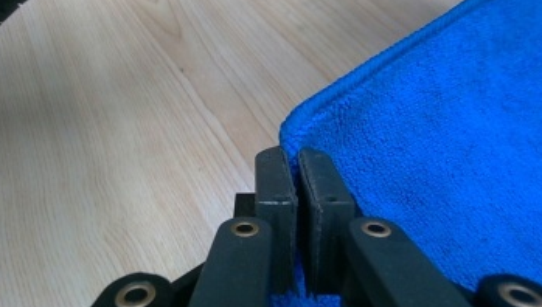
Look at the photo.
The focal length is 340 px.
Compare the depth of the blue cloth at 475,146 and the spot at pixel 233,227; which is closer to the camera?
spot at pixel 233,227
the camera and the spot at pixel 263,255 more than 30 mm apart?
yes
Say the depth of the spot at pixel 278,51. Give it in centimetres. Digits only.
20.1
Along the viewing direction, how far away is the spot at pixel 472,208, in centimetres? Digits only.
14.0
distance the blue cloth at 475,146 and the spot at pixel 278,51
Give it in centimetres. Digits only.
11.5
